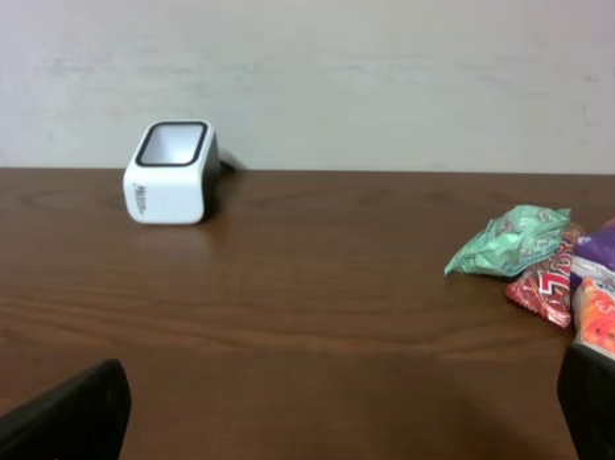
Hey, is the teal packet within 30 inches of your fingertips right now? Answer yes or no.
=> yes
